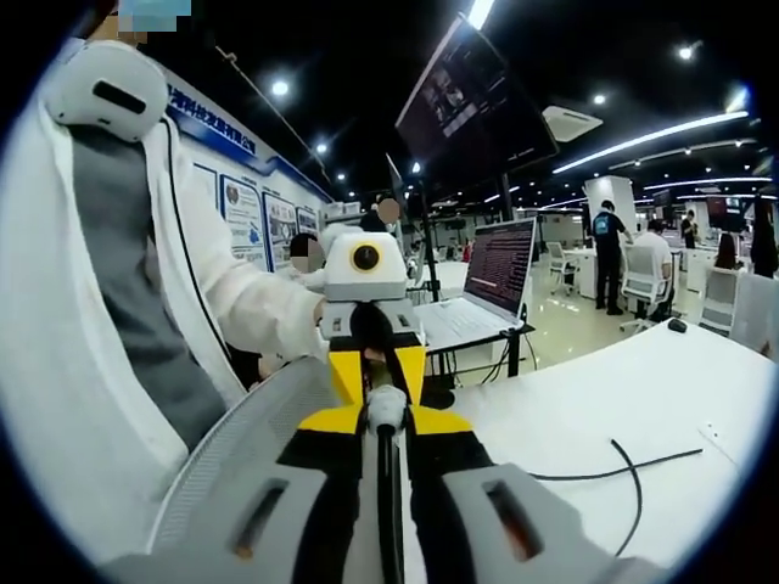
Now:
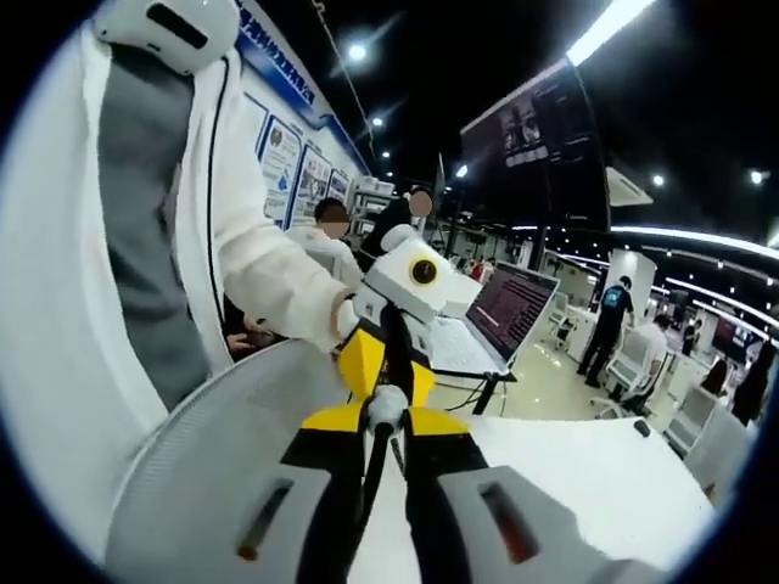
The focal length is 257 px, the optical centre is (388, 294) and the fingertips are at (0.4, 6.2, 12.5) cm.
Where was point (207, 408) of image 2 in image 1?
[229, 438]
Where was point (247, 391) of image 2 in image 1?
[266, 416]
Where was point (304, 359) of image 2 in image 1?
[315, 375]
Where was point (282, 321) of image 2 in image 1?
[279, 348]
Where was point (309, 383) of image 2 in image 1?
[328, 397]
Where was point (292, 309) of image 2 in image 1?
[281, 335]
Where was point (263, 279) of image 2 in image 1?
[248, 315]
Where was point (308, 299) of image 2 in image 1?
[290, 321]
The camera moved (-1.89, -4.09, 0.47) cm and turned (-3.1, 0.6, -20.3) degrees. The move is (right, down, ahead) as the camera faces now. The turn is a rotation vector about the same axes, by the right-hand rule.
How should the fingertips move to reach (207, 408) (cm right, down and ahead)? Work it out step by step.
Match in image 1: (229, 438)
Lens distortion: too large to triangulate
Estimated depth ≈ 17.6 cm
Right of the camera ≈ -16.7 cm
Down from the camera ≈ 10.5 cm
Offset = (right, down, depth) - fingertips = (-16.7, 10.5, 17.6) - (0.4, 6.2, 12.5) = (-17.1, 4.3, 5.1) cm
Would the fingertips close on that exact spot? no
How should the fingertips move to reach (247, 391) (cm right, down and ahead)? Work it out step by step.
Match in image 1: (266, 416)
Lens distortion: too large to triangulate
Estimated depth ≈ 23.5 cm
Right of the camera ≈ -15.3 cm
Down from the camera ≈ 10.5 cm
Offset = (right, down, depth) - fingertips = (-15.3, 10.5, 23.5) - (0.4, 6.2, 12.5) = (-15.7, 4.3, 11.0) cm
Would the fingertips close on that exact spot? no
